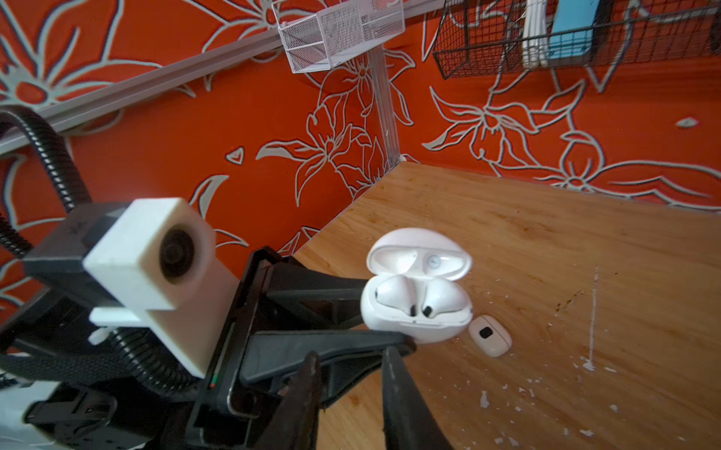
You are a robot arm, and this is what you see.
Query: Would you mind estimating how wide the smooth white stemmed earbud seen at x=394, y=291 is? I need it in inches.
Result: 0.7 in.
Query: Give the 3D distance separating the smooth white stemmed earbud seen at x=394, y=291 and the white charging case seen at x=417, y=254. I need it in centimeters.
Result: 1.9 cm.
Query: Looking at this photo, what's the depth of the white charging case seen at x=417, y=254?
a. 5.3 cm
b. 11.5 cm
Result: b. 11.5 cm
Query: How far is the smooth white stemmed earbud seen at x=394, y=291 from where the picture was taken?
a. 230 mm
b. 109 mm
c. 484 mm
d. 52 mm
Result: b. 109 mm
